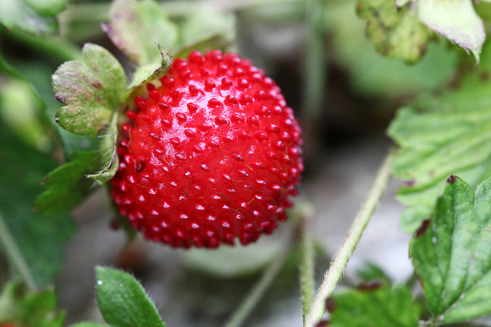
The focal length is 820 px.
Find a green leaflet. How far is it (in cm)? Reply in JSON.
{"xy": [89, 91], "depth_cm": 5.2}
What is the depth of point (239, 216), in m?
0.052
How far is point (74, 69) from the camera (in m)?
0.052
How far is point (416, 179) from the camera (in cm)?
6.0
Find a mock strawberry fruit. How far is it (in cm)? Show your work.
Location: (207, 154)
Edges: (160, 241), (256, 68)
Span in pixels = sqrt((256 - 160)^2 + (241 - 68)^2) = 198 px
True span: about 1.2 cm
Depth = focal length * true span / span in pixels = 820 * 1.2 / 198 = 5.0 cm
